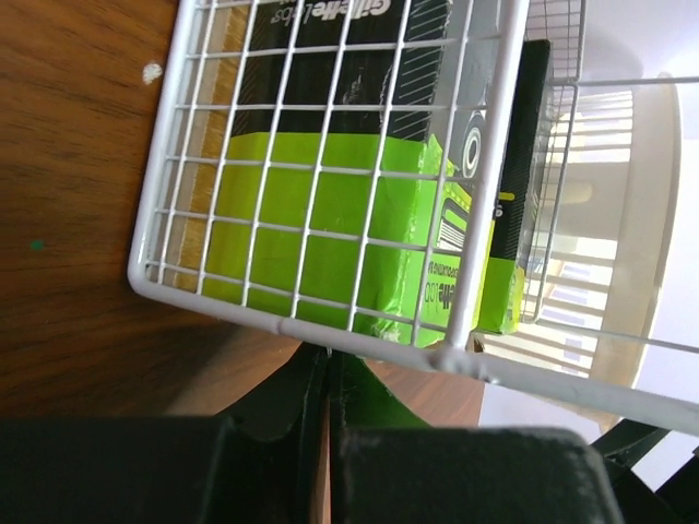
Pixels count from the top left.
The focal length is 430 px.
### Report the depth value at the spot at (524, 138). No need to be exact. Don't use digits.
two hundred fifty-four millimetres

### For this image, determine the depth of the spot at (144, 73). No need to be exact. Don't use digits.
one hundred millimetres

### How far off is the spot at (589, 173) from the spot at (498, 225)? No need to be exact. Don't use digits.
one hundred fifty-three millimetres

### Give me the range from the camera to the spot at (498, 225). No need to be exact. Don't use digits.
two hundred fifty-five millimetres

### hey which is further back, the spot at (589, 173) or the spot at (16, 235)
the spot at (589, 173)

### Find the depth of the spot at (379, 168). No need to be exact. Don't use digits.
eighty-six millimetres

### How far off is the spot at (92, 251) from whoever took this picture? No need to be exact. Don't use digits.
ninety-six millimetres

### Report the point-to-point distance between the spot at (524, 138) and the spot at (379, 168). No need to be exact. Don't use digits.
two hundred two millimetres

